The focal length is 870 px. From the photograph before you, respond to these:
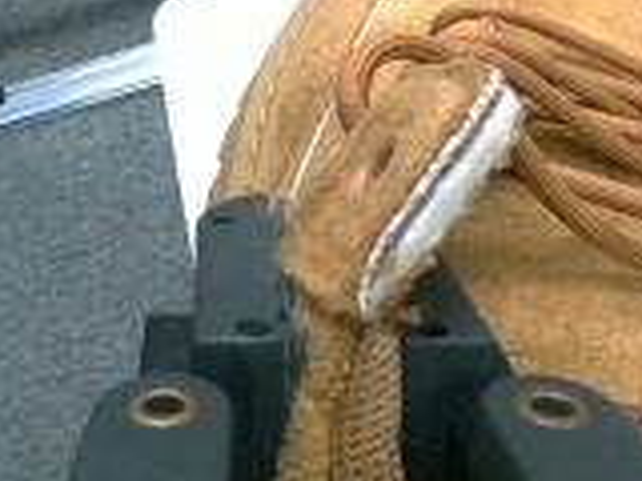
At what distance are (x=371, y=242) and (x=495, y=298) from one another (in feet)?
0.193

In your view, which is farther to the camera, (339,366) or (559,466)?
(339,366)

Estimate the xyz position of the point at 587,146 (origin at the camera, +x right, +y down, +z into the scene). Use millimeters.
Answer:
(49, -18, 168)

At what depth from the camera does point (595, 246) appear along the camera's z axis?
0.510ft

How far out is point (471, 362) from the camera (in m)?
0.085

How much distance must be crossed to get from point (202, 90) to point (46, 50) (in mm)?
1113

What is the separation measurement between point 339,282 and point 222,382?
0.017 metres

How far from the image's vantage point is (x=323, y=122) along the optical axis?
14.3 cm

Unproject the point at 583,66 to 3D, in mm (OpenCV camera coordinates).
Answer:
(50, -33, 170)

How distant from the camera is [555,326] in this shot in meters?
0.144

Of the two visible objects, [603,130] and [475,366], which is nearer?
[475,366]

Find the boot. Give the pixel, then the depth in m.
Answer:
[523, 62], 0.164 m

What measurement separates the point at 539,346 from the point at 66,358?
1.050m

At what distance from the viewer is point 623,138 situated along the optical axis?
168 mm

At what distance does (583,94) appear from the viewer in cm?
16.8

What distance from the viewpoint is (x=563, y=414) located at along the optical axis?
0.075 metres

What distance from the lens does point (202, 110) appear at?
0.453 meters

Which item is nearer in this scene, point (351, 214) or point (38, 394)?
point (351, 214)
